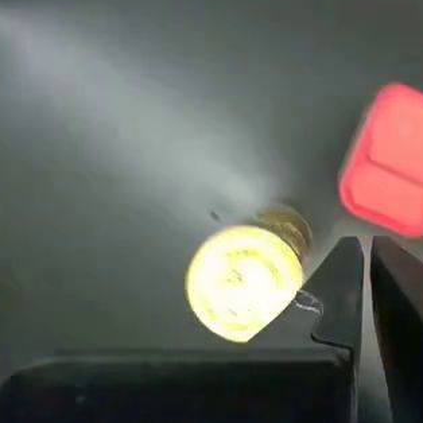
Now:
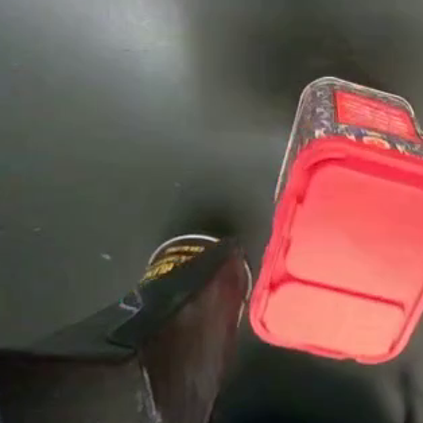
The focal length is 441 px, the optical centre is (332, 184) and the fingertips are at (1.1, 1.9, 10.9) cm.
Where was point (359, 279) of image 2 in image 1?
[408, 166]
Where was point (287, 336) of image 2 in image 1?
[364, 202]
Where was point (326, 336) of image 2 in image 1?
[387, 205]
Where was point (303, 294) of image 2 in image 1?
[375, 173]
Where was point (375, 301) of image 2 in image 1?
[415, 184]
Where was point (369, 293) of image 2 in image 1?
[413, 177]
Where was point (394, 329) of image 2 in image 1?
out of view
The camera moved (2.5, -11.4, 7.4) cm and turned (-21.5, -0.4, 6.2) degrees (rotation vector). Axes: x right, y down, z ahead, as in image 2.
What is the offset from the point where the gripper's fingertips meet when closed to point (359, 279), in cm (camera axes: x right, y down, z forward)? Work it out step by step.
In image 1: (408, 166)
Lens distortion: small
With the camera's turn undone = (408, 166) rotated by (21.5, 0.4, -6.2) degrees = (406, -20)
Parallax in y = -20 - 279 = -299 px
Pixels from centre = -20 - 184 = -204 px
Depth = (focal length * move down - pixels from centre * move ahead) / parallax = (441 * (-11.4) - (-204) * 7.4) / (-299) = (-5027.4 - (-1509.6)) / (-299) = -3517.8 / (-299) = 11.8 cm
Right of the camera = (x - centre x) * depth / focal length = (359 - 332) * 11.8 / 441 = 0.7 cm
Down from the camera = (y - centre y) * depth / focal length = (279 - 184) * 11.8 / 441 = 2.5 cm
Offset = (right, down, depth) - fingertips = (0.7, 2.5, 11.8) - (1.1, 1.9, 10.9) = (-0.4, 0.6, 0.9) cm
Is that point where the fingertips would close? maybe
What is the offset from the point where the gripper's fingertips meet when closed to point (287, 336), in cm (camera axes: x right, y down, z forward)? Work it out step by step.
In image 1: (364, 202)
Lens distortion: small
With the camera's turn undone = (364, 202) rotated by (21.5, 0.4, -6.2) degrees = (362, 27)
Parallax in y = 27 - 336 = -309 px
Pixels from centre = 27 - 184 = -157 px
Depth = (focal length * move down - pixels from centre * move ahead) / parallax = (441 * (-11.4) - (-157) * 7.4) / (-309) = (-5027.4 - (-1161.8)) / (-309) = -3865.6 / (-309) = 12.5 cm
Right of the camera = (x - centre x) * depth / focal length = (287 - 332) * 12.5 / 441 = -1.3 cm
Down from the camera = (y - centre y) * depth / focal length = (336 - 184) * 12.5 / 441 = 4.3 cm
Offset = (right, down, depth) - fingertips = (-1.3, 4.3, 12.5) - (1.1, 1.9, 10.9) = (-2.4, 2.4, 1.6) cm
Is that point where the fingertips would close? no
